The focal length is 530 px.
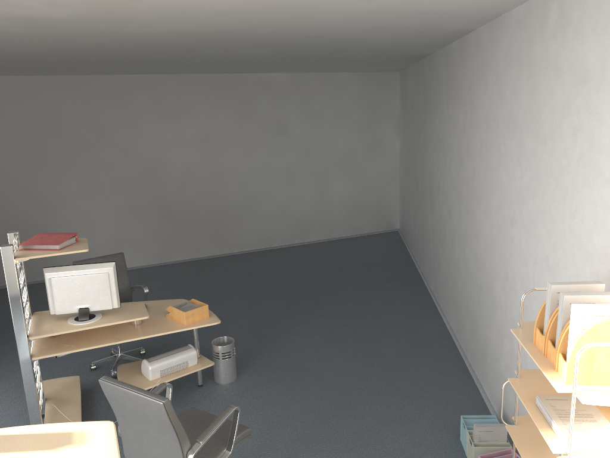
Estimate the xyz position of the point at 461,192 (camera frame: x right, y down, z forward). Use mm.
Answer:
(1513, -347, 5093)

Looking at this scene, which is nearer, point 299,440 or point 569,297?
point 569,297

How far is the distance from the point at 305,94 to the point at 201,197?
98.9 inches

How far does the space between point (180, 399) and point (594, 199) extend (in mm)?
3574

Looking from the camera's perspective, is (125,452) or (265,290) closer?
(125,452)

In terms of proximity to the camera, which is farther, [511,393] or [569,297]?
[511,393]

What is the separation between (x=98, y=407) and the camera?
4.48m

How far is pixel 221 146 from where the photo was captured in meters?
8.66

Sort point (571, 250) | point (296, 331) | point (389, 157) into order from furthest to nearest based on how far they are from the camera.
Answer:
point (389, 157) → point (296, 331) → point (571, 250)

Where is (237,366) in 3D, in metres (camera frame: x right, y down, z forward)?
(-0.65, 1.33, 5.10)

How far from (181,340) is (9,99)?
14.5 ft

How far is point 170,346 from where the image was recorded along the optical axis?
559 cm

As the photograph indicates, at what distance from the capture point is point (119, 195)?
8168 millimetres

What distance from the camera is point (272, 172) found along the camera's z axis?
29.9 feet

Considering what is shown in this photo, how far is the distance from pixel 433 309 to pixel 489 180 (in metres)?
2.55

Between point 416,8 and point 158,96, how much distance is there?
18.6 ft

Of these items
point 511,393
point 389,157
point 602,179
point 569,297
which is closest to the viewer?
point 569,297

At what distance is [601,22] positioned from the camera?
2.36 metres

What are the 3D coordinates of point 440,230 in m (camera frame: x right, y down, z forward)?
(1.59, 0.02, 6.21)

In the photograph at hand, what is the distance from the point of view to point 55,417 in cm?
411

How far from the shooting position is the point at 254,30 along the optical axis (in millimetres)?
3991

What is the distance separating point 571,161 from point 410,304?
4.02 metres

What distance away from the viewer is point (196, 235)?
8.78 metres
